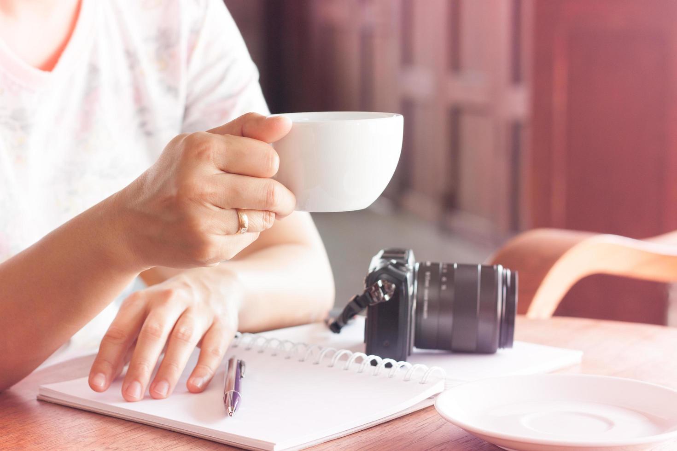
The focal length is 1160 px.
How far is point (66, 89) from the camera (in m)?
0.991
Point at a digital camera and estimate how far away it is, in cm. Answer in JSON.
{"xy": [433, 306], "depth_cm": 82.6}
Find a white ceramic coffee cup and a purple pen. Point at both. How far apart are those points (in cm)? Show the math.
White ceramic coffee cup: pixel (339, 158), depth: about 68.4 cm
Purple pen: pixel (233, 384), depth: about 73.7 cm
Difference across the image: about 15.7 cm
Depth difference = 73.7 - 68.4 = 5.3 cm
Straight-line distance = sqrt(difference across the image^2 + depth difference^2) = sqrt(15.7^2 + 5.3^2) = 16.6 cm
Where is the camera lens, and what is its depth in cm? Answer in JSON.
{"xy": [463, 306], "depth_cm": 82.2}
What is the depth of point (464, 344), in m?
0.826
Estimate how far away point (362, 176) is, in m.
0.693
